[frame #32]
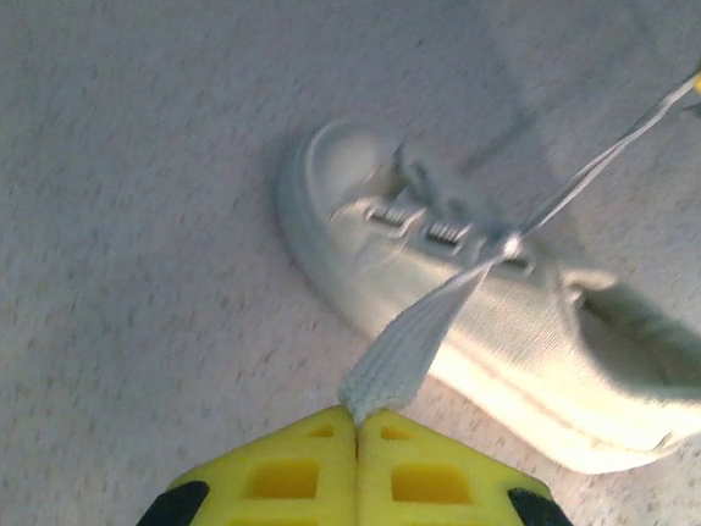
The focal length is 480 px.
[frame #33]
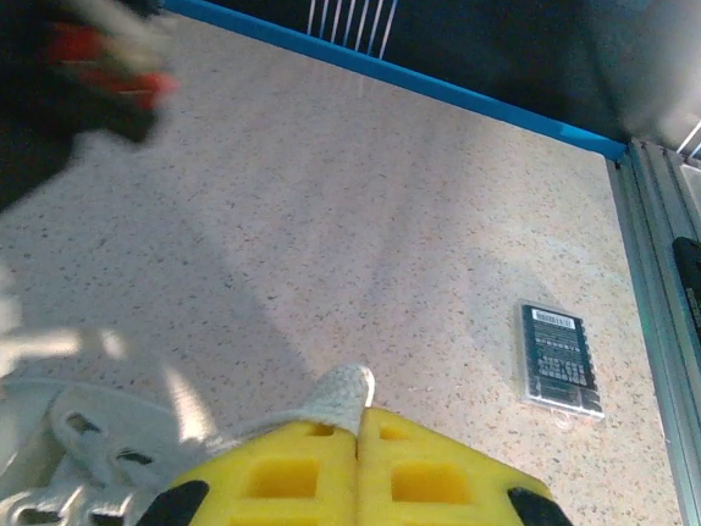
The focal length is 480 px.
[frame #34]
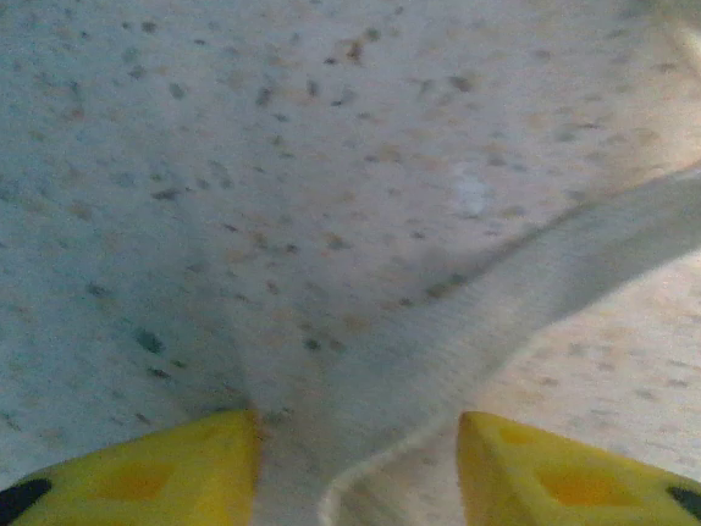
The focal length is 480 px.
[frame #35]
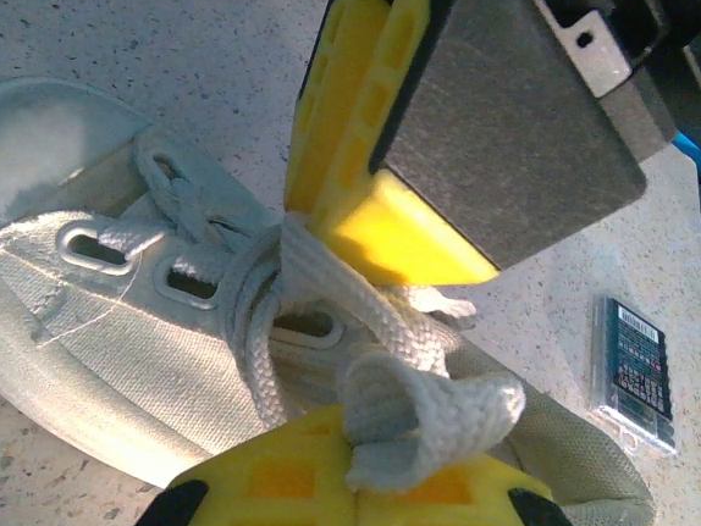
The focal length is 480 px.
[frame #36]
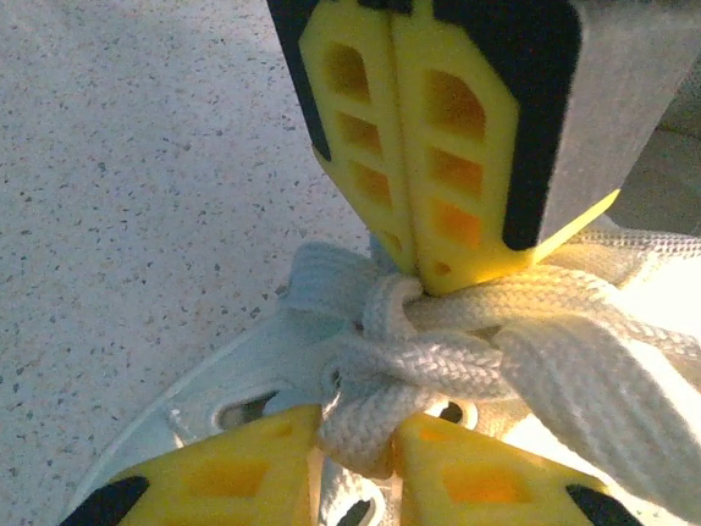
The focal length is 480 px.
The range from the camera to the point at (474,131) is 0.07 m.
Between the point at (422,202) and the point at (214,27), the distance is 0.26 m.
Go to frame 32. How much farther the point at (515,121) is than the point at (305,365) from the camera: 0.10 m.
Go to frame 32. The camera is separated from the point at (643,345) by 0.22 m.
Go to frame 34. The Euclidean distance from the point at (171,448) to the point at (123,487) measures 0.01 m.
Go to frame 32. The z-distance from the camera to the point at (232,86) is 0.33 m.
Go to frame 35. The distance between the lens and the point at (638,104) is 0.09 m.
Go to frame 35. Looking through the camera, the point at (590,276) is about 0.33 m away.
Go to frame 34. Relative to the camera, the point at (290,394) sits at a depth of 0.09 m.
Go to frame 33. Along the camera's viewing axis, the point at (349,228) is 0.41 m out.
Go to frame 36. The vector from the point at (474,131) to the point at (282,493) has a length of 0.06 m.
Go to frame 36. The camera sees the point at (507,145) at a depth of 0.06 m.
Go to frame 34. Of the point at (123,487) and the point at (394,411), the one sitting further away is the point at (394,411).
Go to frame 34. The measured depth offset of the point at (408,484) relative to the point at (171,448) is 0.03 m.
